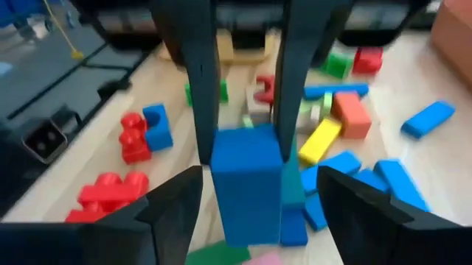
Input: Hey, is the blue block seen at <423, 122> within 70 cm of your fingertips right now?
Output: yes
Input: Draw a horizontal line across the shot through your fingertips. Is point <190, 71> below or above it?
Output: In the shot, point <190, 71> is above the fingertips.
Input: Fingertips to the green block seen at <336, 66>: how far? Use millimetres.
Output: I estimate 348 mm.
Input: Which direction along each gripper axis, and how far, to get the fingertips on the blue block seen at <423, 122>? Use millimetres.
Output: Move 225 mm right, 37 mm down and 192 mm forward.
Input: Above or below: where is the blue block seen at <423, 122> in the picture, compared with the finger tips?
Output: The blue block seen at <423, 122> appears above the finger tips in the picture.
